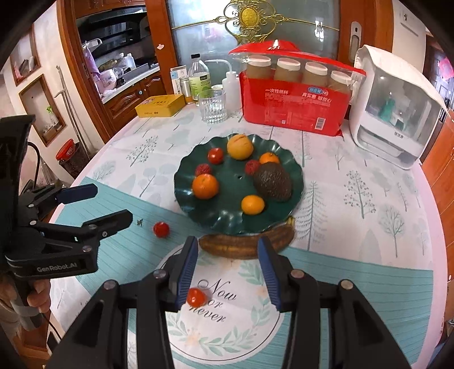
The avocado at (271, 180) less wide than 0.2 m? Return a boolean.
true
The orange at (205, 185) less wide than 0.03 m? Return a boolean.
false
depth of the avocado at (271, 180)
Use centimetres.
The camera is 26.4 cm from the avocado at (271, 180).
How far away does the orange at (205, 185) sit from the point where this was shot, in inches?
Looks like 11.3 in.
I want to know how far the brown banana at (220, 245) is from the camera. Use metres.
Somewhere near 0.232 m.
